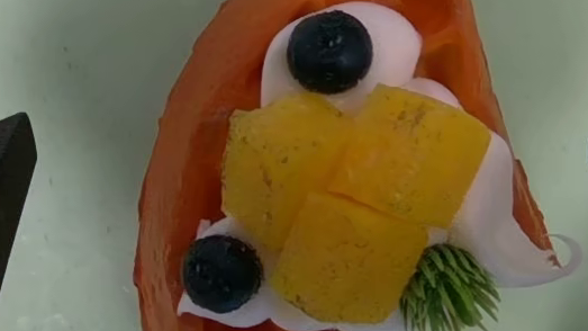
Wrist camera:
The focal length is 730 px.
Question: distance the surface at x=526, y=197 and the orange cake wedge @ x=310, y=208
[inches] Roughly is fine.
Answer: 2

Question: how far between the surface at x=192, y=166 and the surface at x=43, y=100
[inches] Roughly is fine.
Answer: 2

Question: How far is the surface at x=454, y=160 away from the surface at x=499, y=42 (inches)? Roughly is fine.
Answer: 3

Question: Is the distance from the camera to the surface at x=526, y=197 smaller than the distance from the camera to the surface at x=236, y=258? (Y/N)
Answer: N

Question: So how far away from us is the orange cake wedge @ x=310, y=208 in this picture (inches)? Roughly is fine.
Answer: 4

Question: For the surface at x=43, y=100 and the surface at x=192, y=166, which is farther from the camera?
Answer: surface at x=43, y=100

